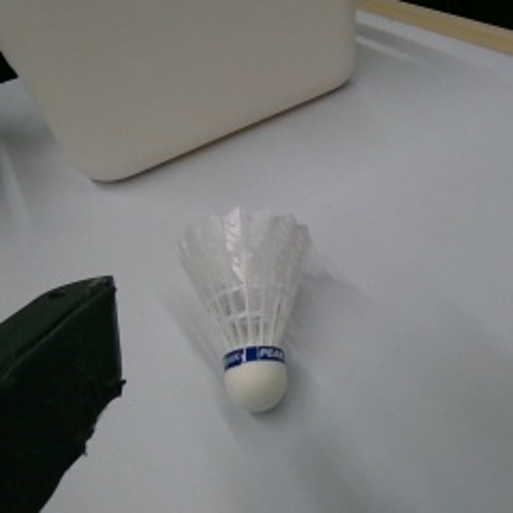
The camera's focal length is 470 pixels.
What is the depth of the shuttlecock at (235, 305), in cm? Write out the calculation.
Actual size ≈ 7.1 cm
Opposite edges: (224, 379), (249, 214)
Size in the image = √((249 − 224)² + (379 − 214)²) = 167 px
Depth = focal length × actual size / size in the image = 470 × 7.1 / 167 = 20.0 cm
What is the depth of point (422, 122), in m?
0.344
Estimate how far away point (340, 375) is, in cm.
20.4
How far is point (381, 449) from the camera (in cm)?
17.9
